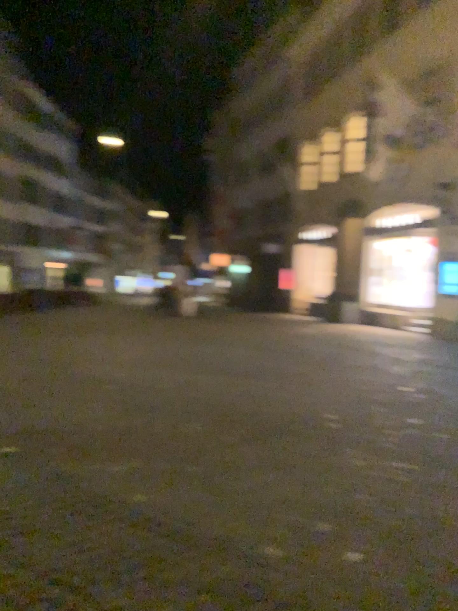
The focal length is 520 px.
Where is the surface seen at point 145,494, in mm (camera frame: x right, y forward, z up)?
(-558, 3490, -1320)

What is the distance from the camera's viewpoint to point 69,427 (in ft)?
15.8

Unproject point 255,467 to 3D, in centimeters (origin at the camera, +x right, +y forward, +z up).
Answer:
(21, 397, -130)

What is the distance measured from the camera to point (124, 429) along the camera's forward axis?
15.7 feet

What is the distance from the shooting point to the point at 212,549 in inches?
111

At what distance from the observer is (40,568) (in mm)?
2639

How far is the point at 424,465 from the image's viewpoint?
407cm

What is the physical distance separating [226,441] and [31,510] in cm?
178

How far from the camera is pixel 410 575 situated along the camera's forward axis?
2.64m

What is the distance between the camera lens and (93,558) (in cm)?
272

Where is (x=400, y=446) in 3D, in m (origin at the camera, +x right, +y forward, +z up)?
(1.50, 4.49, -1.28)

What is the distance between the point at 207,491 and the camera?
11.6ft

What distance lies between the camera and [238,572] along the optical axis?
262 cm

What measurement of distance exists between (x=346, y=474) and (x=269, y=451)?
711 millimetres
